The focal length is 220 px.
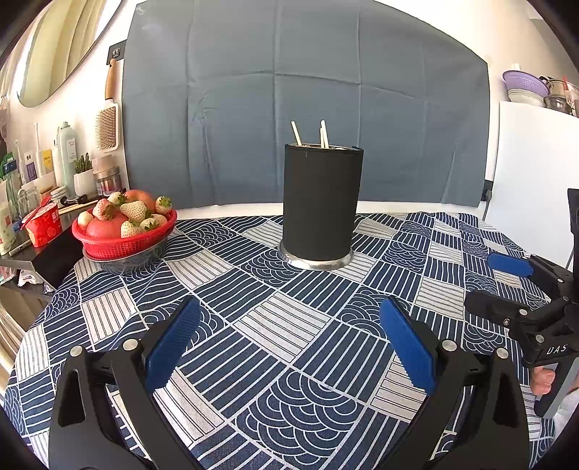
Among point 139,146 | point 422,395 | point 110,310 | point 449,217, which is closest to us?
point 422,395

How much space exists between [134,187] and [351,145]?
548 mm

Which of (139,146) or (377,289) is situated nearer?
(377,289)

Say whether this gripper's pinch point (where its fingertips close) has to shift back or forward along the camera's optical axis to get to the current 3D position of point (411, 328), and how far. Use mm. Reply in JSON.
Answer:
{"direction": "back", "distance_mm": 54}

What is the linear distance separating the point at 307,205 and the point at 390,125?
1.287 feet

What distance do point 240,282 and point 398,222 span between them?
36.8 centimetres

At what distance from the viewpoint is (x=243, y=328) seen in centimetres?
20.2

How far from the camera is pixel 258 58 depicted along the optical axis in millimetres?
369

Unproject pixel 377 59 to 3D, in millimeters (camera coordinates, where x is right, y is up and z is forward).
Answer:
(222, 440, 392)

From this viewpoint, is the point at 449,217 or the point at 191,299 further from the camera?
the point at 449,217

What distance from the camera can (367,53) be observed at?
0.384 meters

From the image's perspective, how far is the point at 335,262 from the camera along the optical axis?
0.301m

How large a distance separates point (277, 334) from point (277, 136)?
40.6 centimetres

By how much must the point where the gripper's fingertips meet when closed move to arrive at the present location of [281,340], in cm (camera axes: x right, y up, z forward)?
(-0.6, -6.4, 6.1)

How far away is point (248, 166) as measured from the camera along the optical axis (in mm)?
480

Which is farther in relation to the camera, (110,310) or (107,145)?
(107,145)

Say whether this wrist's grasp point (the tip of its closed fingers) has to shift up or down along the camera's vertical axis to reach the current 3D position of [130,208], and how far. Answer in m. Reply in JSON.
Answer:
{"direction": "up", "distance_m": 0.072}

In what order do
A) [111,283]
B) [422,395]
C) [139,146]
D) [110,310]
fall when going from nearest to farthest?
[422,395], [110,310], [111,283], [139,146]

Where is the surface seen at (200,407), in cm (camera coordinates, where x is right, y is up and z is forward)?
(-6.7, -13.1, 12.1)

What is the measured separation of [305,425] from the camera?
116 millimetres

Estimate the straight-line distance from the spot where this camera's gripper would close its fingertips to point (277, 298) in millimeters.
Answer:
121

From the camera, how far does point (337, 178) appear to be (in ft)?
0.824

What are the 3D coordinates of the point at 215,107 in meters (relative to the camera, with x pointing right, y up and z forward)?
(-0.158, 0.277, 0.408)

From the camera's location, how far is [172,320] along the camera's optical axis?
0.082 metres

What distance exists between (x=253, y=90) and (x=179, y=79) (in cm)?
17.6

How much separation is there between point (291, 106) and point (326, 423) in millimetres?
523

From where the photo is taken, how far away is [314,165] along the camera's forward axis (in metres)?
0.246
